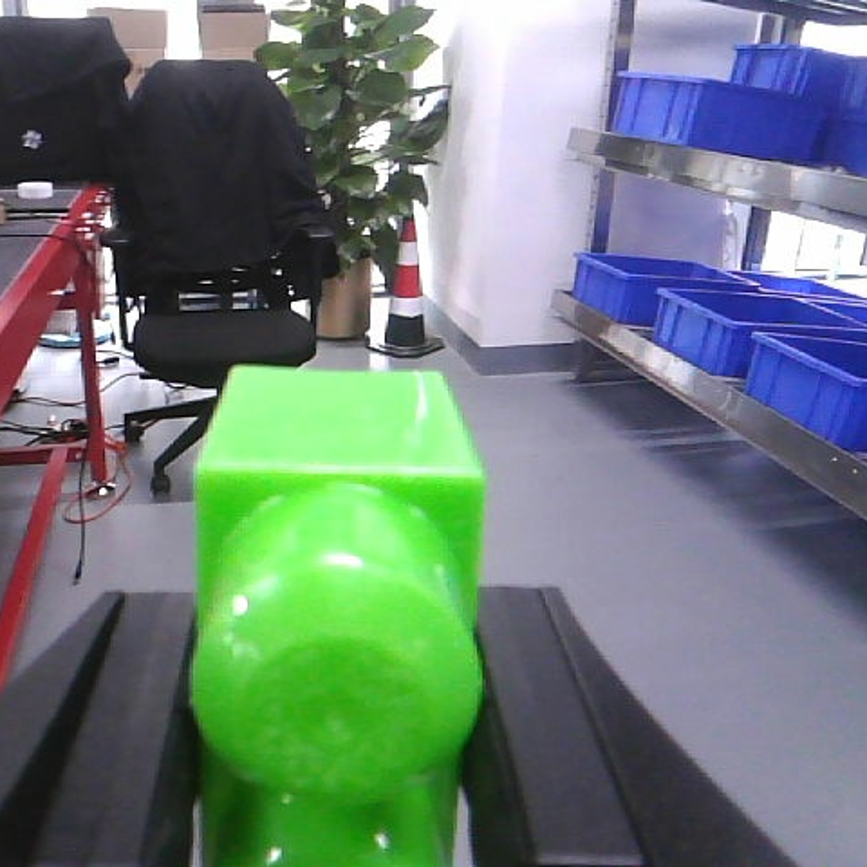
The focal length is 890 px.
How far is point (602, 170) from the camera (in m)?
2.981
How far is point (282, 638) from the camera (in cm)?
8.3
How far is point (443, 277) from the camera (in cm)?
357.6
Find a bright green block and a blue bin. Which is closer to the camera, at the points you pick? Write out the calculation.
Bright green block: at (342, 479), depth ≈ 9.6 cm
Blue bin: at (839, 387), depth ≈ 195.4 cm
Comparison: 9.6 < 195.4
Answer: bright green block
